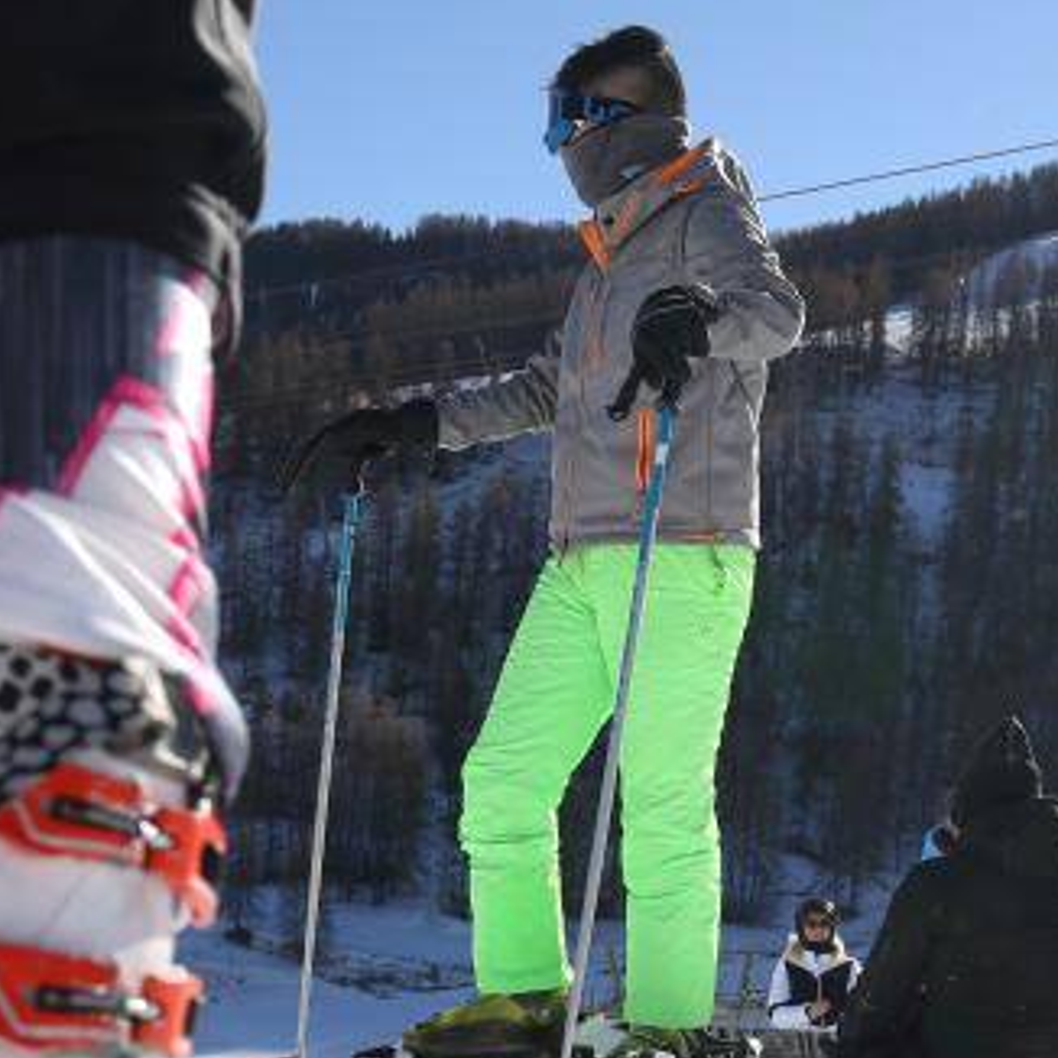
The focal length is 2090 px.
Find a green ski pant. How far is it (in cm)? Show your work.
Location: (650, 770)
Opposite edges: (566, 981), (637, 550)
Size in the image = sqrt((637 - 566)^2 + (981 - 550)^2) = 437 px
Real size: about 67.8 cm
Distance from the camera = focal length * real size / size in the image = 2090 * 67.8 / 437 = 324.3 cm
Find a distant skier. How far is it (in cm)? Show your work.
Location: (572, 621)
Opposite edges: (553, 1049), (660, 37)
Size in the image = sqrt((660 - 553)^2 + (1049 - 37)^2) = 1018 px
Real size: about 156.7 cm
Distance from the camera = focal length * real size / size in the image = 2090 * 156.7 / 1018 = 321.7 cm
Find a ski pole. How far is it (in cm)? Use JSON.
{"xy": [618, 725], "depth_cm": 300.7}
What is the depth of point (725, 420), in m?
3.16
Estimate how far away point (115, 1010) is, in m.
1.00
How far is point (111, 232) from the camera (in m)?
1.05
